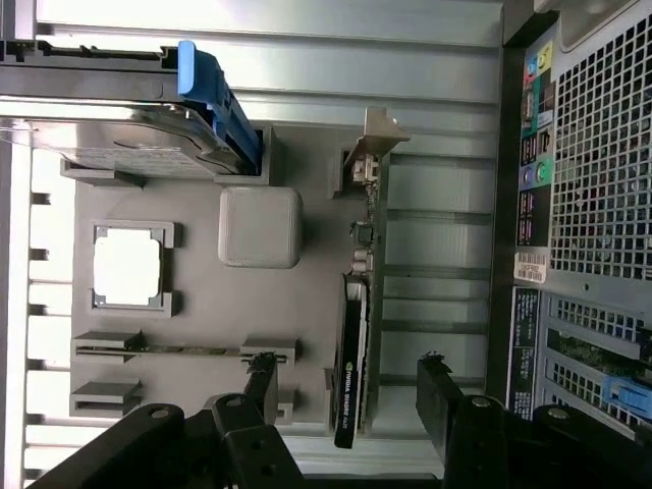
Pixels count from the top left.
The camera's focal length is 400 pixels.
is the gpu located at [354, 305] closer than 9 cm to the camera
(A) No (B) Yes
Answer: (A)
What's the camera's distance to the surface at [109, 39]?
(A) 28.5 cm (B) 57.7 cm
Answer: (A)
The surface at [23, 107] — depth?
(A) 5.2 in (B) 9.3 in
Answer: (A)
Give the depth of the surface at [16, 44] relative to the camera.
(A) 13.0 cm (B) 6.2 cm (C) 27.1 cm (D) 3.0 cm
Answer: (A)
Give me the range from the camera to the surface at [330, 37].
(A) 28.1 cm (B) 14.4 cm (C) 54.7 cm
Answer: (A)
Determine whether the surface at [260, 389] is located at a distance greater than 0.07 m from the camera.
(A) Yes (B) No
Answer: (A)
